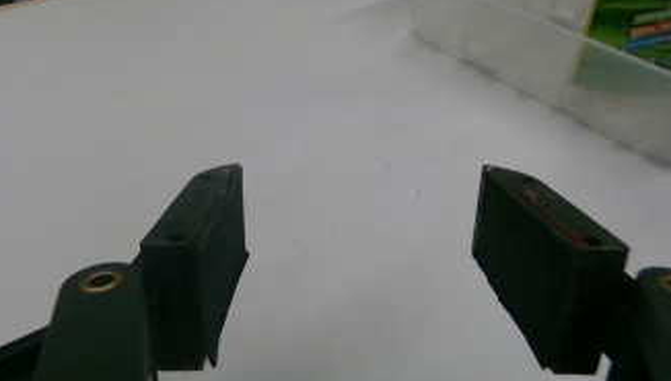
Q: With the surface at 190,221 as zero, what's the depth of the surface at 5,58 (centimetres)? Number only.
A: 22.4
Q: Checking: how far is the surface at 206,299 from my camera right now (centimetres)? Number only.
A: 7.3
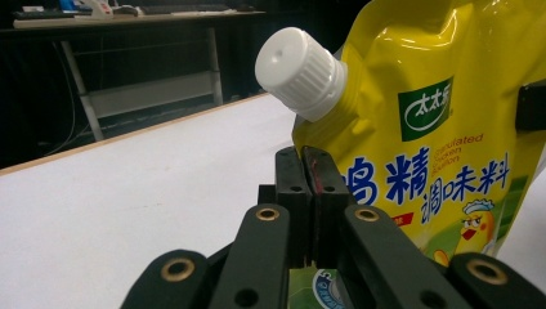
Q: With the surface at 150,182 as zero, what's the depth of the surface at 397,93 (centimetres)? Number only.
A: -24.1
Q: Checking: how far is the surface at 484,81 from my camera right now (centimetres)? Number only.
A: 10.7
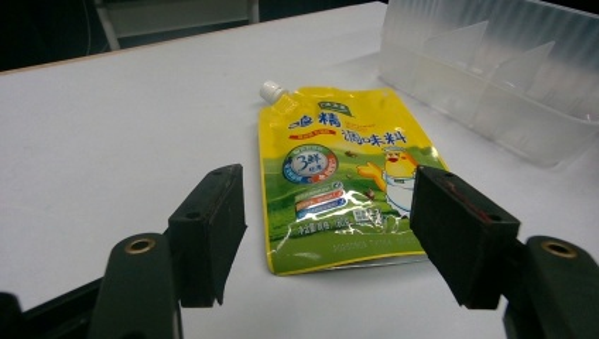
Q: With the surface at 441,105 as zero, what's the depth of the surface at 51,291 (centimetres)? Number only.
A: -15.2
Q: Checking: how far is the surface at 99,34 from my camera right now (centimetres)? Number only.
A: 143.1
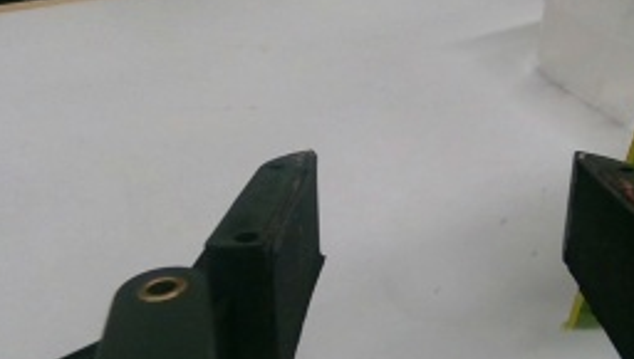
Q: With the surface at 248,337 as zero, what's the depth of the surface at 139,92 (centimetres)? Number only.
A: 24.7
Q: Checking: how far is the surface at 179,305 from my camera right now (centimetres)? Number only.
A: 6.8
